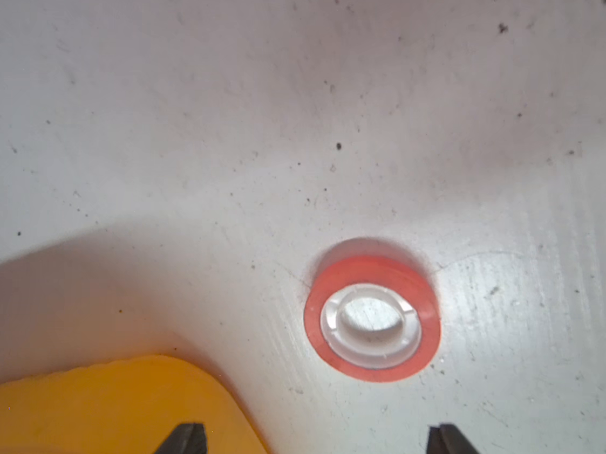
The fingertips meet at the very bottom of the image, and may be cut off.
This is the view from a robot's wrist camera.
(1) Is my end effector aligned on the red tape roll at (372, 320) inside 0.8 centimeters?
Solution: No.
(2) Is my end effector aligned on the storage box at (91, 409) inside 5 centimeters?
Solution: No.
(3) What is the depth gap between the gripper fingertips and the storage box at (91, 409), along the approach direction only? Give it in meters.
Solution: 0.044 meters forward.
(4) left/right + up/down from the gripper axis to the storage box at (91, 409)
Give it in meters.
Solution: The gripper should go 0.100 meters left and 0.040 meters down.
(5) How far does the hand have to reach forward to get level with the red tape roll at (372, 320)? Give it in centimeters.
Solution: Around 5.7 centimeters to go.
